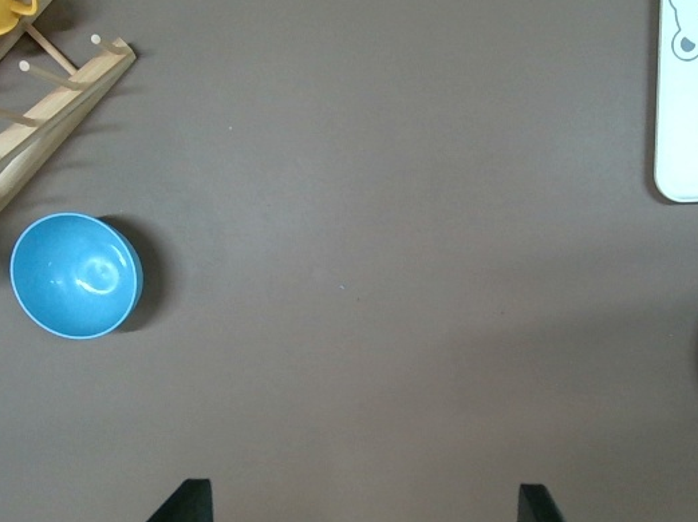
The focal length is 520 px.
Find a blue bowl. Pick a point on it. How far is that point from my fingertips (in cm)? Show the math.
Where the fingertips would meet: at (366, 512), depth ≈ 16.4 cm
Blue bowl: at (75, 267), depth ≈ 58.0 cm
Ahead = object depth - fingertip depth = 58.0 - 16.4 = 41.6 cm
Right of the fingertips ≈ -35.4 cm
Down from the fingertips ≈ -11.8 cm
Total distance = √(ahead² + right² + down²) = √(41.6² + (-35.4)² + (-11.8)²) = 55.9 cm
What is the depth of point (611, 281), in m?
0.608
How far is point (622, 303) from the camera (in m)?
0.612
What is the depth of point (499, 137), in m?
0.581
